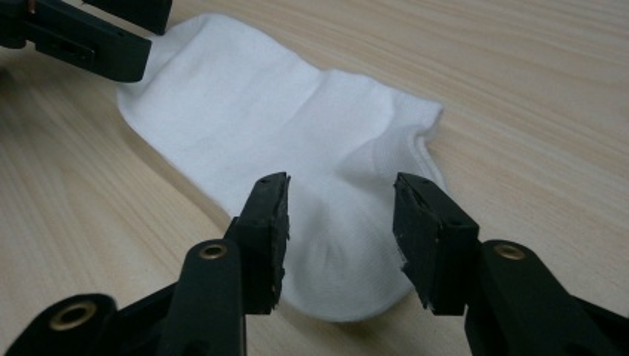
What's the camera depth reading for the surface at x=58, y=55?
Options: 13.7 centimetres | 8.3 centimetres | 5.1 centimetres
13.7 centimetres
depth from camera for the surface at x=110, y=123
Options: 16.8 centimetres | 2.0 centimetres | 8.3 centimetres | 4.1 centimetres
16.8 centimetres
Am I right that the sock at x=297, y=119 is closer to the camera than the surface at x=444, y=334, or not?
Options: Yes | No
No
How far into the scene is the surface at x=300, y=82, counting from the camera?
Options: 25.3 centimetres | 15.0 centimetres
15.0 centimetres
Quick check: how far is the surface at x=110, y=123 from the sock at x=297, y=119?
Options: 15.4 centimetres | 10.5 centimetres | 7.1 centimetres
10.5 centimetres
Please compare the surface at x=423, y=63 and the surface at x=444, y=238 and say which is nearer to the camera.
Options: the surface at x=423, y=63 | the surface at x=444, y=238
the surface at x=444, y=238
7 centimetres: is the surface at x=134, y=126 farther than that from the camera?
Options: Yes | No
Yes
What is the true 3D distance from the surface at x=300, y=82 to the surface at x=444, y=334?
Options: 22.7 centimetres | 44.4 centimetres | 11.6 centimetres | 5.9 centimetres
11.6 centimetres
